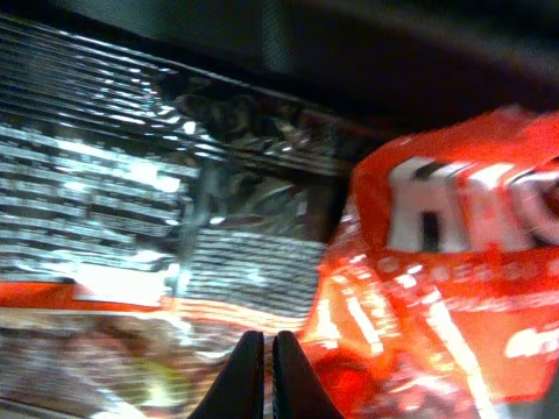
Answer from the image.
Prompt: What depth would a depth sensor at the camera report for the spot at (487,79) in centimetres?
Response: 11.6 centimetres.

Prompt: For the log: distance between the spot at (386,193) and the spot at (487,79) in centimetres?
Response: 4.5 centimetres.

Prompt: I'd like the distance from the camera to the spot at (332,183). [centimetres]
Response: 11.6 centimetres.

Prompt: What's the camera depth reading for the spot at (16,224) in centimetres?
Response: 10.2 centimetres.

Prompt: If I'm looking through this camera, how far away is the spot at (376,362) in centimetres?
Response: 12.7 centimetres.

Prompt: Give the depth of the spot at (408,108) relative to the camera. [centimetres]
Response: 11.4 centimetres.

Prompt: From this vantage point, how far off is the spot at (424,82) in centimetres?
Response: 11.1 centimetres.

